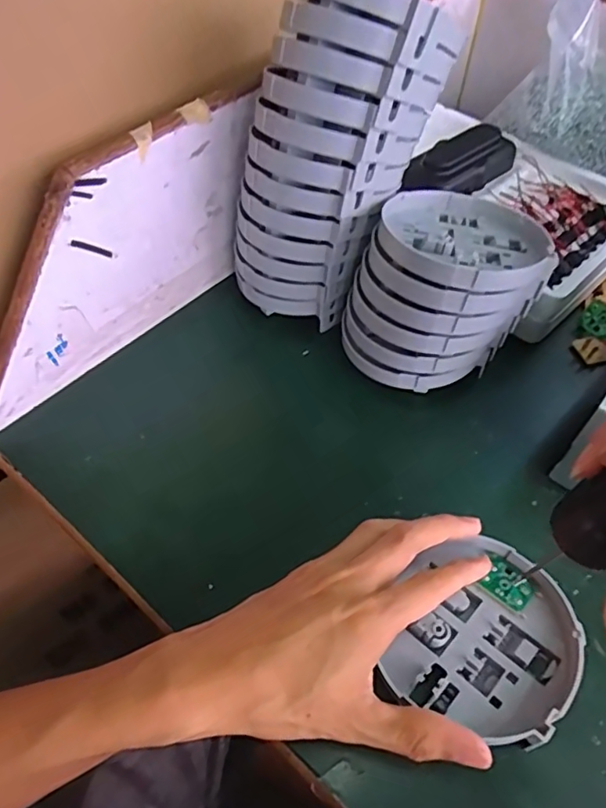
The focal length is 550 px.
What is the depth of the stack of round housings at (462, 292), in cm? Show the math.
Edge pixels: (488, 198), (405, 391)
True size ≈ 14.3 cm
Size in pixels = √((488 - 405)² + (391 - 198)²) = 210 px
Depth = focal length × true size / size in pixels = 550 × 14.3 / 210 = 37.5 cm
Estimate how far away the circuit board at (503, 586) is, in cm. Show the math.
Edge pixels: (488, 555), (534, 589)
True size ≈ 3.1 cm
Size in pixels = √((534 - 488)² + (589 - 555)²) = 57 px
Depth = focal length × true size / size in pixels = 550 × 3.1 / 57 = 29.9 cm
